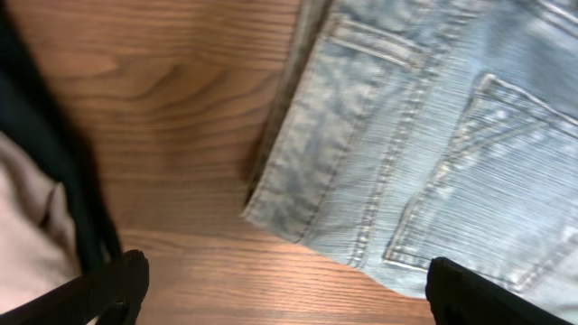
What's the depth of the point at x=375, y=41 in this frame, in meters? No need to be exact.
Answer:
0.19 m
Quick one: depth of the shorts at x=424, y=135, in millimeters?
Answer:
206 mm
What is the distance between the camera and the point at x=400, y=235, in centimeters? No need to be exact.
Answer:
23 cm
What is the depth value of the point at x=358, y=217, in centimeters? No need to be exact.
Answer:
22 cm
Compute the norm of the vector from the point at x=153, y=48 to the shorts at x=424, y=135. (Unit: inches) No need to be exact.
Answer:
7 in
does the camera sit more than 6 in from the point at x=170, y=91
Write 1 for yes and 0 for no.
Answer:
1
